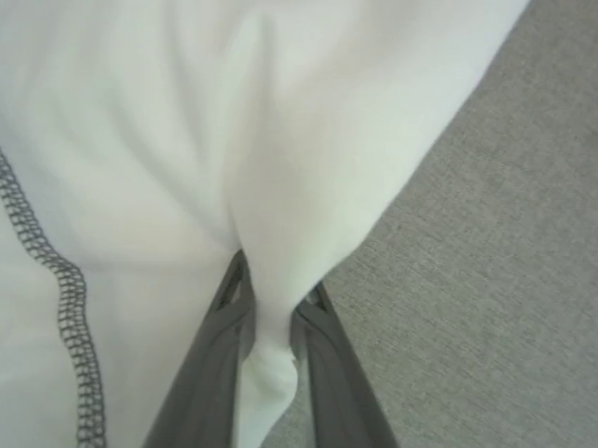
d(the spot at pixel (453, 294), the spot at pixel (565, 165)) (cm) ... 6
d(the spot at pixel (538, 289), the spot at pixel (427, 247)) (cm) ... 4
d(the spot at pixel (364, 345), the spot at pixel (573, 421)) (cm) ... 9
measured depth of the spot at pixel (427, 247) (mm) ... 126
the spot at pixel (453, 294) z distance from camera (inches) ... 5
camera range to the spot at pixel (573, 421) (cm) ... 13
